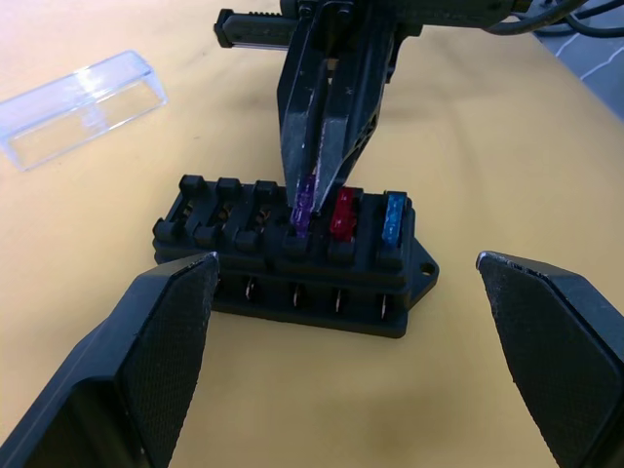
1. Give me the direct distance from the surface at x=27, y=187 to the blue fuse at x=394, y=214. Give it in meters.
I get 0.191 meters.
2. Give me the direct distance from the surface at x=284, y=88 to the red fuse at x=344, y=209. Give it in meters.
I get 0.047 meters.
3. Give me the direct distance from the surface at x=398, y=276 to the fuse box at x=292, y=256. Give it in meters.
I get 0.034 meters.
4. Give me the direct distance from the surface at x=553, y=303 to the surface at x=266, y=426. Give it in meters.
I get 0.085 meters.
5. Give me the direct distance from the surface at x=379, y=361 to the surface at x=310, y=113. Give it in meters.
I get 0.086 meters.
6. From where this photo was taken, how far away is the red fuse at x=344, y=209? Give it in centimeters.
12.5 centimeters or so.
